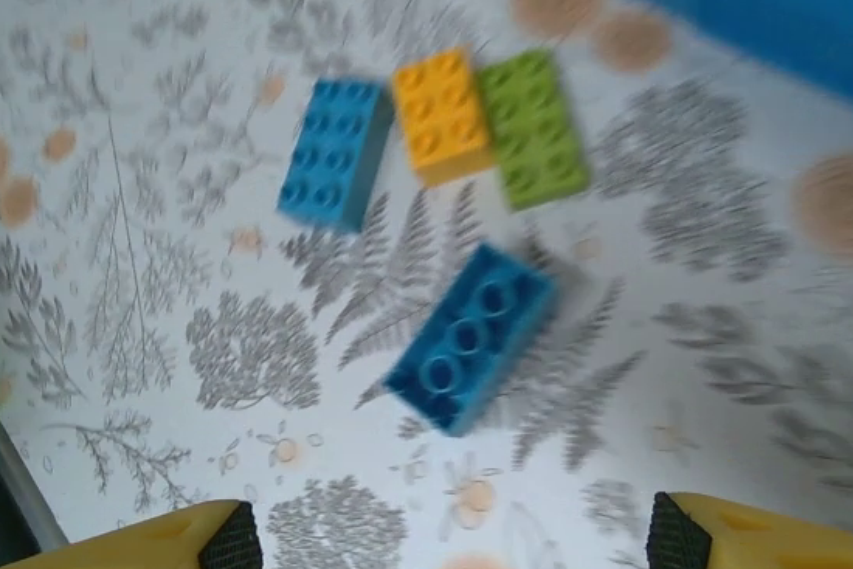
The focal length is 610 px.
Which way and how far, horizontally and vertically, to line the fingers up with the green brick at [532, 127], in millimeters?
Right: 34 mm / up: 30 mm
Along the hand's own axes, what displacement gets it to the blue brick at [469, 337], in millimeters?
Right: 8 mm / down: 33 mm / forward: 118 mm
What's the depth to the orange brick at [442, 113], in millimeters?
Approx. 241 mm
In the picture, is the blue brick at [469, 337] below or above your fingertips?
Above
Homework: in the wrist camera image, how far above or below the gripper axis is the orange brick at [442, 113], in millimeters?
Up: 35 mm
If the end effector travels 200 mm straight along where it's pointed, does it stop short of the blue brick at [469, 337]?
Nope
